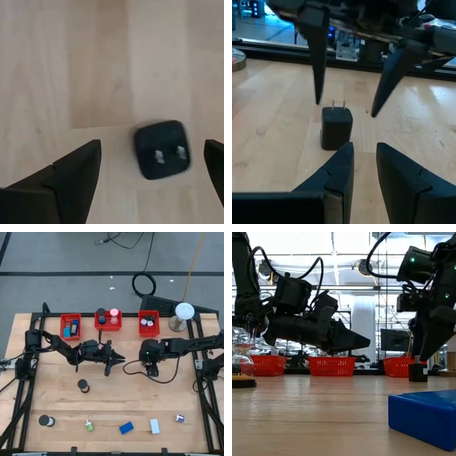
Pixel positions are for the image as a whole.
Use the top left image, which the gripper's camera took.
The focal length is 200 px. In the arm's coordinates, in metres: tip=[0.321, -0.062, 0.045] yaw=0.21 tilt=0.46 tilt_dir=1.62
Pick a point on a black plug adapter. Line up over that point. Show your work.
Black plug adapter: pixel (161, 150)
Where the gripper would land: (150, 146)
Gap right in the picture ≈ 0.007 m
Gap up in the picture ≈ -0.002 m
Picture right, in the arm's axes = (cos(yaw), sin(yaw)) = (cos(0.21), sin(0.21)) = (0.978, 0.208)
Picture up, in the arm's axes = (-sin(yaw), cos(yaw)) = (-0.208, 0.978)
Move = gap right × picture right + gap up × picture up = 0.007 × (0.978, 0.208) + (-0.002) × (-0.208, 0.978) = (0.007, 0.000) m
New position = tip + move = (0.321, -0.062) + (0.007, 0.000) = (0.328, -0.062) m
Length of the move = √(0.007² + 0.000²) = 0.007 m
Lined up to begin with (within 0.02 m)? 0.007 < 0.02, so yes
